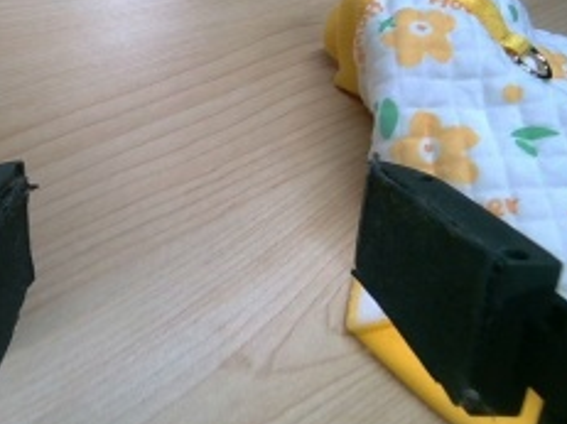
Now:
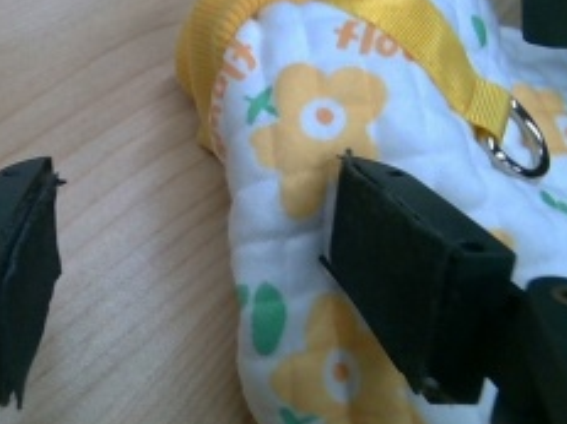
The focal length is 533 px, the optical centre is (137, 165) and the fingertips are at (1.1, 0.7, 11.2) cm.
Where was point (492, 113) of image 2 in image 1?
[517, 45]
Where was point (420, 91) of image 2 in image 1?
[475, 27]
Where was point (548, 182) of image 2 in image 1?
[554, 84]
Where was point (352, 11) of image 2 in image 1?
out of view
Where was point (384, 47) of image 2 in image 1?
[454, 5]
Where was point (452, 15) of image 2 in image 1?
[496, 1]
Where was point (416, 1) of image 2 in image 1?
out of view
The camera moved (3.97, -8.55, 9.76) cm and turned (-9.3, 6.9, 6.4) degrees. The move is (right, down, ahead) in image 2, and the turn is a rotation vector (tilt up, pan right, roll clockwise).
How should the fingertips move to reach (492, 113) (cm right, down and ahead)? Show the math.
Match in image 1: (517, 45)
Lens distortion: small
Corrected for the turn = (517, 45) rotated by (9.3, -6.9, -6.4) degrees = (425, -76)
Shift in y = -76 - 113 = -189 px
Pixels from centre = -76 - 165 = -241 px
Depth = (focal length * move down - pixels from centre * move ahead) / shift = (533 * (-8.55) - (-241) * 9.76) / (-189) = (-4557.15 - (-2352.16)) / (-189) = -2204.99 / (-189) = 11.7 cm
Right of the camera = (x - centre x) * depth / focal length = (492 - 137) * 11.7 / 533 = 7.8 cm
Down from the camera = (y - centre y) * depth / focal length = (113 - 165) * 11.7 / 533 = -1.1 cm
From the fingertips = (right, down, depth) - fingertips = (7.8, -1.1, 11.7) - (1.1, 0.7, 11.2) = (6.7, -1.8, 0.5) cm
If I closed now, would that point be between the fingertips? no
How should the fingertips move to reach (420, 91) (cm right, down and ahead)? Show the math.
Match in image 1: (475, 27)
Lens distortion: small
Corrected for the turn = (475, 27) rotated by (9.3, -6.9, -6.4) degrees = (387, -92)
Shift in y = -92 - 91 = -183 px
Pixels from centre = -92 - 165 = -257 px
Depth = (focal length * move down - pixels from centre * move ahead) / shift = (533 * (-8.55) - (-257) * 9.76) / (-183) = (-4557.15 - (-2508.32)) / (-183) = -2048.83 / (-183) = 11.2 cm
Right of the camera = (x - centre x) * depth / focal length = (420 - 137) * 11.2 / 533 = 5.9 cm
Down from the camera = (y - centre y) * depth / focal length = (91 - 165) * 11.2 / 533 = -1.6 cm
From the fingertips = (right, down, depth) - fingertips = (5.9, -1.6, 11.2) - (1.1, 0.7, 11.2) = (4.8, -2.3, 0.0) cm
If I closed now, would that point be between the fingertips? no
